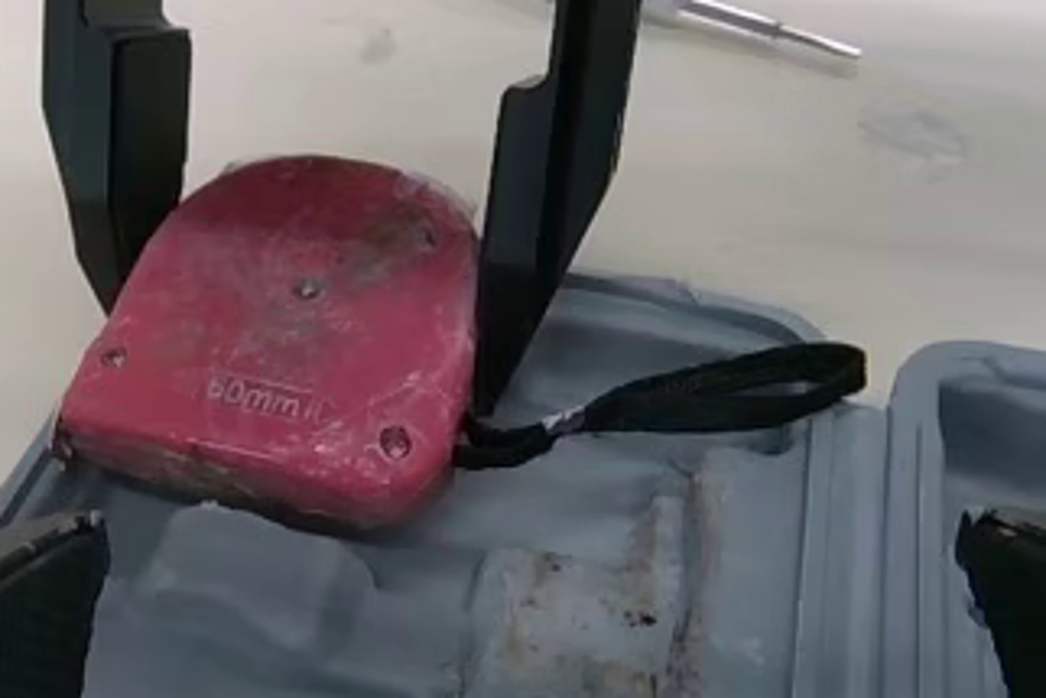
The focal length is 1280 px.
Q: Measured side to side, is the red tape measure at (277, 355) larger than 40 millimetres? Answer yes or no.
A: Yes.
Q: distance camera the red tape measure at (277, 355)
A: About 18.9 centimetres.
